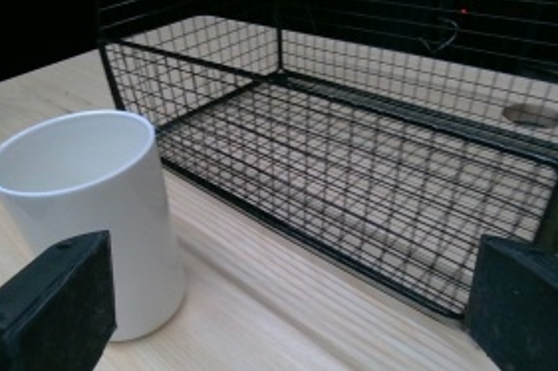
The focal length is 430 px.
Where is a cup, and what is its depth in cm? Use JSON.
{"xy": [88, 217], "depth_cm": 17.1}
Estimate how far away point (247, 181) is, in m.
0.330
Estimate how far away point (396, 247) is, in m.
0.263
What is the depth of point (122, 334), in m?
0.222
